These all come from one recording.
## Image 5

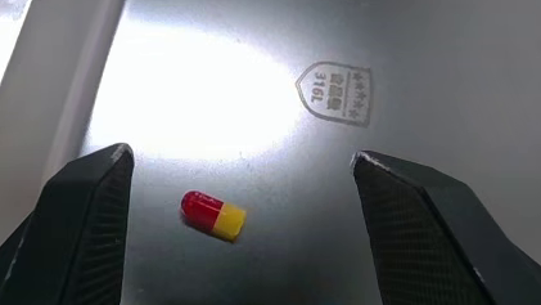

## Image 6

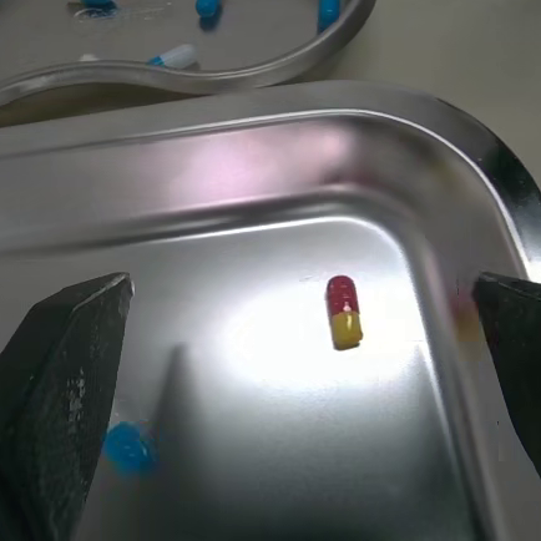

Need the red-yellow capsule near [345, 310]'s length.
0.8in
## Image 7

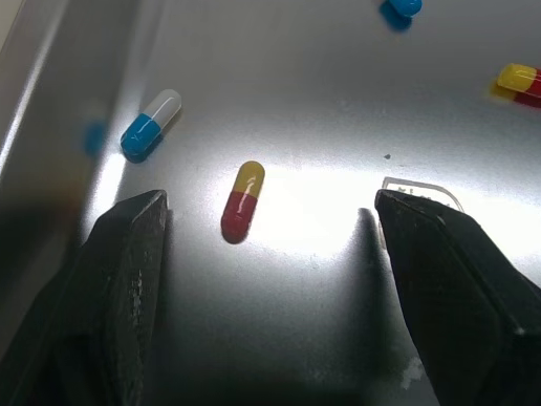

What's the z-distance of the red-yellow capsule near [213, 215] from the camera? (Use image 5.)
5.4in
